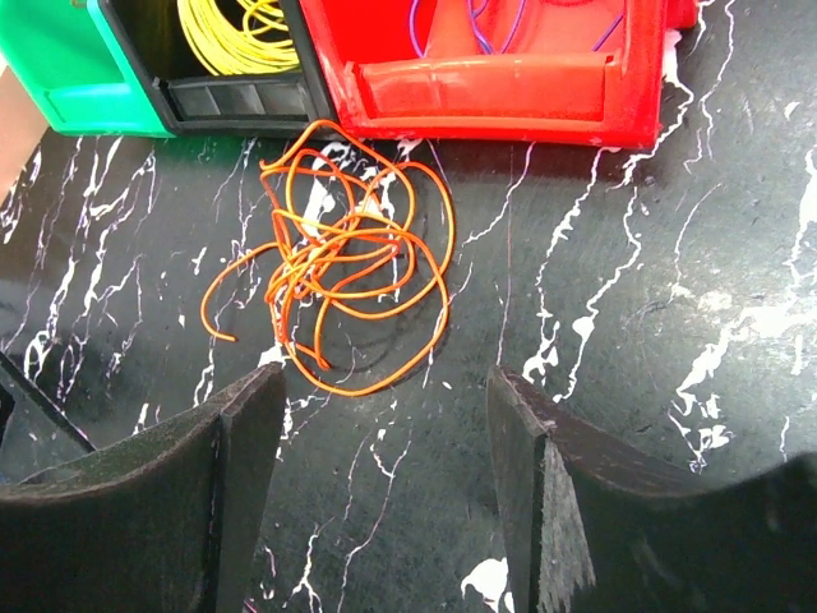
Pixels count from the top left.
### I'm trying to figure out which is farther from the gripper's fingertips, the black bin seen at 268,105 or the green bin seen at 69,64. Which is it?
The green bin.

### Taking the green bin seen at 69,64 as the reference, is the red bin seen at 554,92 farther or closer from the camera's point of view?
Closer.

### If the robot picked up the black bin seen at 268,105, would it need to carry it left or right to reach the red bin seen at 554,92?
Right.

